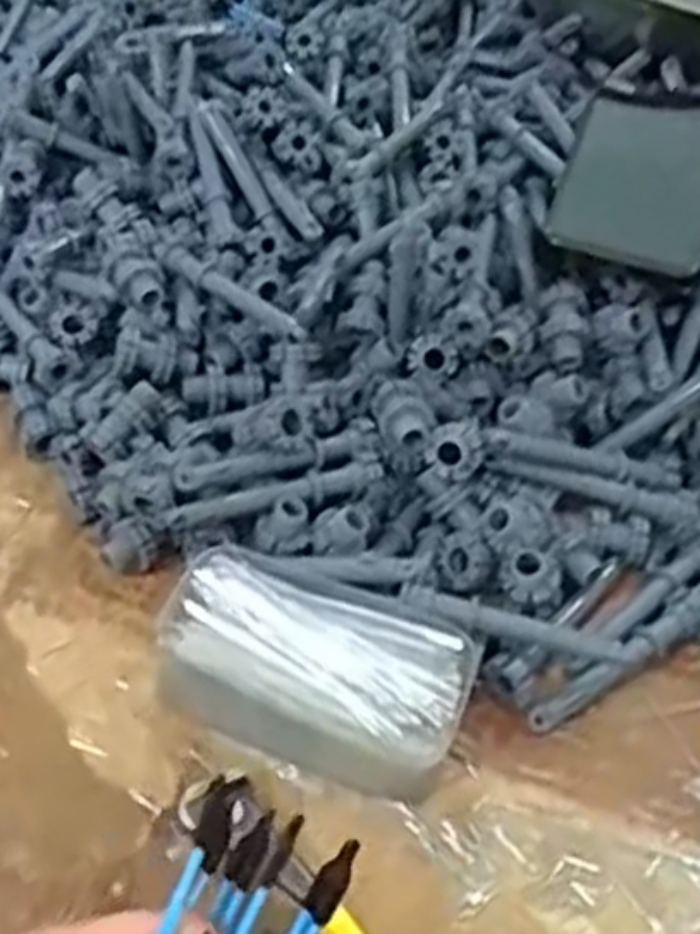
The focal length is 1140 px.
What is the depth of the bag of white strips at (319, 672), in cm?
44.0
